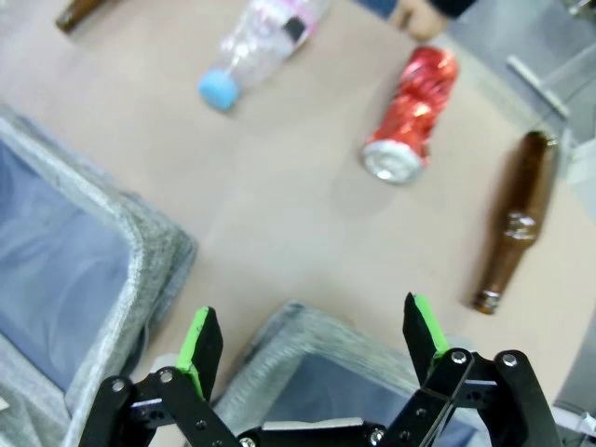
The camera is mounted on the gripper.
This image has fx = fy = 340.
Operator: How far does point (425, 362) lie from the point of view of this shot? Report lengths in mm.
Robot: That's 113 millimetres.
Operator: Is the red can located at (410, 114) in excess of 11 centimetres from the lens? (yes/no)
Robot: Yes.
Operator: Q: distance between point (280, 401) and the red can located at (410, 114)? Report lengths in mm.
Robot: Roughly 256 millimetres in a straight line.
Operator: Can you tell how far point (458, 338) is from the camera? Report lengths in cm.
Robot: It's roughly 28.4 centimetres from the lens.
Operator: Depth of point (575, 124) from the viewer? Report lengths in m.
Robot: 1.281 metres from the camera.
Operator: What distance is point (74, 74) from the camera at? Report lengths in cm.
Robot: The camera is 26.6 centimetres from point (74, 74).
